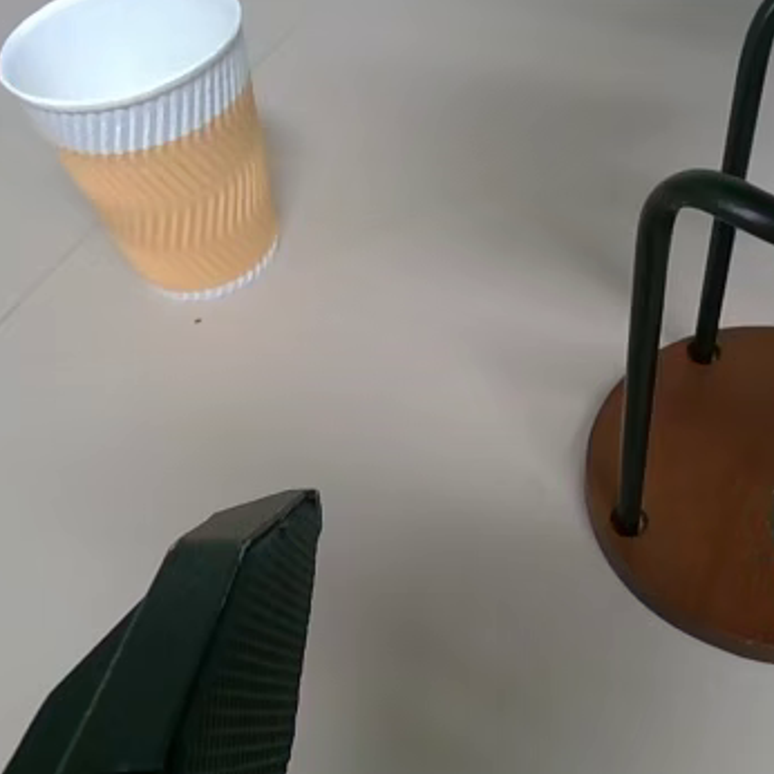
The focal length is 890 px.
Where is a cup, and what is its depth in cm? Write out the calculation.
Location: (128, 70)
Endpoints: (83, 188), (248, 70)
Size in the image = sqrt((248 - 83)**2 + (188 - 70)**2) = 203 px
Actual size ~ 6.5 cm
Depth = focal length * actual size / size in the image = 890 * 6.5 / 203 = 28.5 cm
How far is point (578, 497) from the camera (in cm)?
26.0
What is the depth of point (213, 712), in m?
0.067
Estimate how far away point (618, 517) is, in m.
0.233
